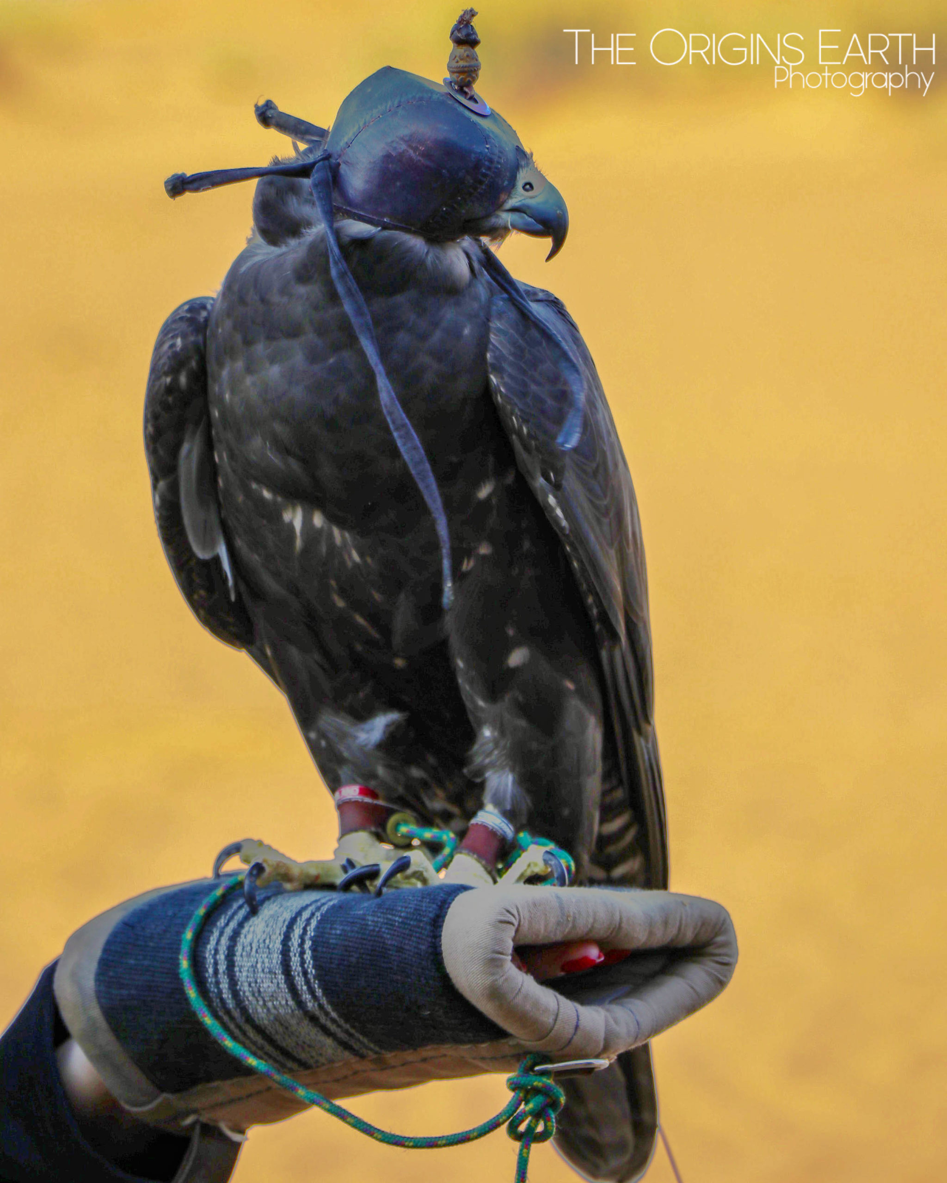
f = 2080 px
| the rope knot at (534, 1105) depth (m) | 0.991 |
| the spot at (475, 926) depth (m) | 0.958 |
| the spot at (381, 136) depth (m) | 1.082 |
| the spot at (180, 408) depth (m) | 1.275 |
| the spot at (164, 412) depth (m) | 1.274 |
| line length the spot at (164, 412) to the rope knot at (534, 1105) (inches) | 19.8 |
